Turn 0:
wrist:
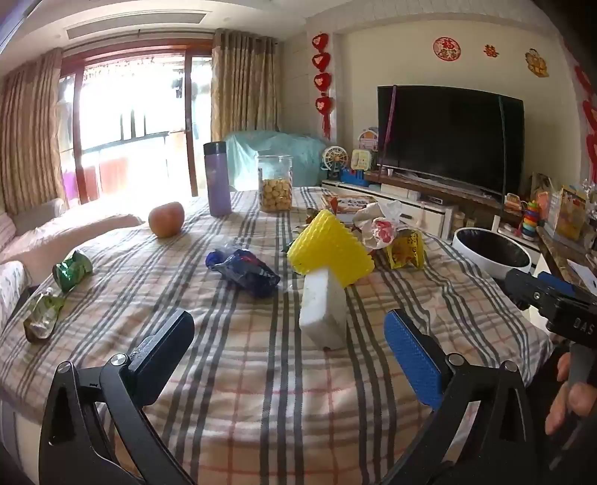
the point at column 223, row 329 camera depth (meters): 0.24
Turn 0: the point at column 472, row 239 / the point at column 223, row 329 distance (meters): 0.56
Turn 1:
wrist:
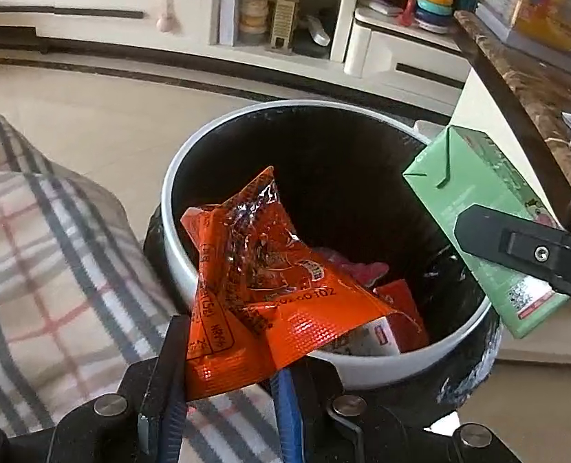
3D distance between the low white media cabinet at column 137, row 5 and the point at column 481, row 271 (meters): 1.36
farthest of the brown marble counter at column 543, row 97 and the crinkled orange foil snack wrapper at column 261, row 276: brown marble counter
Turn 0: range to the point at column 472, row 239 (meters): 0.43
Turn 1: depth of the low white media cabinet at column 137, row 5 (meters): 1.16
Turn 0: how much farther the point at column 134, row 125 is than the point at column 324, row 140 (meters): 0.54
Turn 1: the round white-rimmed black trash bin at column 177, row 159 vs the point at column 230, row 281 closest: point at column 230, row 281
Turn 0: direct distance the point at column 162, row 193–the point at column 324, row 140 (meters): 2.69
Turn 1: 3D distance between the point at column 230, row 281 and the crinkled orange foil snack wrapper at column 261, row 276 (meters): 0.01
